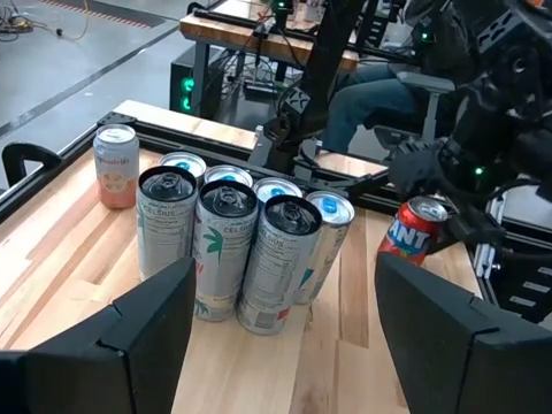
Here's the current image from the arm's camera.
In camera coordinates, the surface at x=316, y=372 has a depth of 0.442 meters.
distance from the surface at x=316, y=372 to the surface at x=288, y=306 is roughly 0.113 meters
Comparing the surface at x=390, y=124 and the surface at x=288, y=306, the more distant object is the surface at x=390, y=124.
